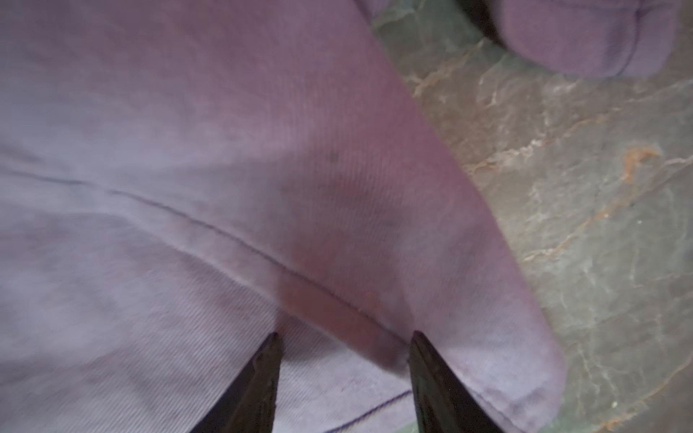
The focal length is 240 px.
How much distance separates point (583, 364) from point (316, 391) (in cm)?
14.3

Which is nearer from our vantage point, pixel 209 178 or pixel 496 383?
pixel 209 178

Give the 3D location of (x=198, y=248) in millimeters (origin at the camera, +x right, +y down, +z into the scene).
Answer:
(-50, 12, 85)

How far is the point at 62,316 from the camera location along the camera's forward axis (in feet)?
0.27

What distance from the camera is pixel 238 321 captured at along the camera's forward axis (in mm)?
90

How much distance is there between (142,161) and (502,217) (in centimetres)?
13.3

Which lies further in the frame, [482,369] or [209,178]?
[482,369]

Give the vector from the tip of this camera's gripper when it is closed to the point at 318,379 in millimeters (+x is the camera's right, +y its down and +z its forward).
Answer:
(-9, 14, 6)

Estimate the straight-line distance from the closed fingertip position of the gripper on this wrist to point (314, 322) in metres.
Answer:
0.01

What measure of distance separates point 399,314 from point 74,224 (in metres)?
0.12

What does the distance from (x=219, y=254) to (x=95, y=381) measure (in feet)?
0.20

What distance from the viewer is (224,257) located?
8.6 cm

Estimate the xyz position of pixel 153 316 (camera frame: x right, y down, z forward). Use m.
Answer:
(-0.067, 0.035, 0.086)

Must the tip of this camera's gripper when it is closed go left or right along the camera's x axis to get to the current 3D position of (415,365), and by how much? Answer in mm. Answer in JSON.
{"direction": "right", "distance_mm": 28}

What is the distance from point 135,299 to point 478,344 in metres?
0.14

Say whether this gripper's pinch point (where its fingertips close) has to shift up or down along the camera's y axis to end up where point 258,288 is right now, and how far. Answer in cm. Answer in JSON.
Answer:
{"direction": "up", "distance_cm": 2.4}

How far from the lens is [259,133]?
0.08 metres

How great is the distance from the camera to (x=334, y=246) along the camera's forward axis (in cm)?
9.2

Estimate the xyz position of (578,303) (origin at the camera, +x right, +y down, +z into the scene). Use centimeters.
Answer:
(11.7, 4.3, 12.0)

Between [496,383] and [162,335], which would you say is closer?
[162,335]

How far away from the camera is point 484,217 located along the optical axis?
0.10m

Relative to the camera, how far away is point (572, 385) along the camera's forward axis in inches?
5.23

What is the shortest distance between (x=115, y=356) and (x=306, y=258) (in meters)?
0.07

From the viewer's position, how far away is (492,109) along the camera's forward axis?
9.2cm

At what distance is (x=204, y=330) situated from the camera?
0.09 meters
